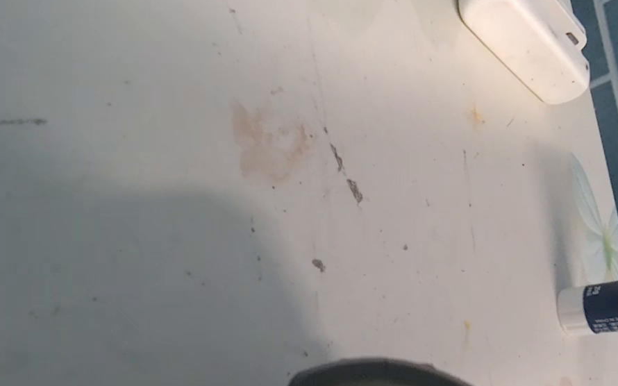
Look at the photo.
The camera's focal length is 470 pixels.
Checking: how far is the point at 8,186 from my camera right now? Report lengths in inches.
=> 4.2 in
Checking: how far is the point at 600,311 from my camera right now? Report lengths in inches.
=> 8.9 in
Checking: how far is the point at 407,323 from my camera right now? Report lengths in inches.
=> 6.6 in
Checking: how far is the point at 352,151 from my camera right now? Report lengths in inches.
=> 6.9 in
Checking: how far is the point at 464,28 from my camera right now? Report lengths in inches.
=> 10.0 in
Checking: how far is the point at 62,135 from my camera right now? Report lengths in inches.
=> 4.5 in
